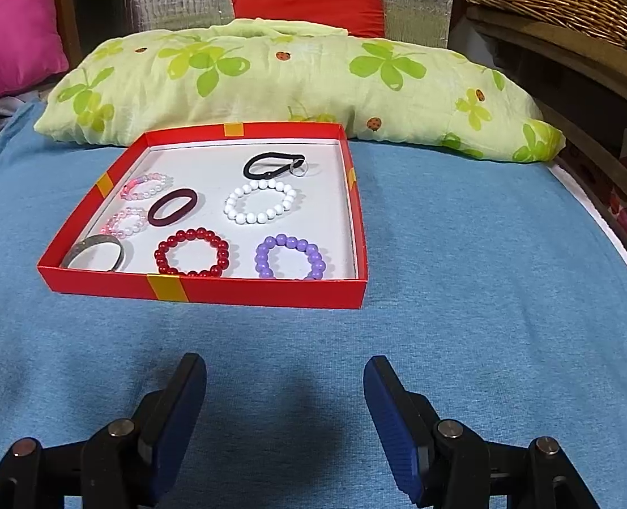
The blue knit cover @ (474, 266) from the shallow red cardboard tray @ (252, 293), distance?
around 19.2 centimeters
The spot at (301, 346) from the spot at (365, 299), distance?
around 6.1 centimeters
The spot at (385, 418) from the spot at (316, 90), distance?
around 39.5 centimeters
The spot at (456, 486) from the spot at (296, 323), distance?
around 18.2 centimeters
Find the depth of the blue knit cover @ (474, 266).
around 28.6 centimeters
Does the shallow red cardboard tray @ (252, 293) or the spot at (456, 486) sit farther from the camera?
the shallow red cardboard tray @ (252, 293)
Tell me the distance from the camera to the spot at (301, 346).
around 22.0 centimeters
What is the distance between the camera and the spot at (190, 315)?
around 23.2 centimeters
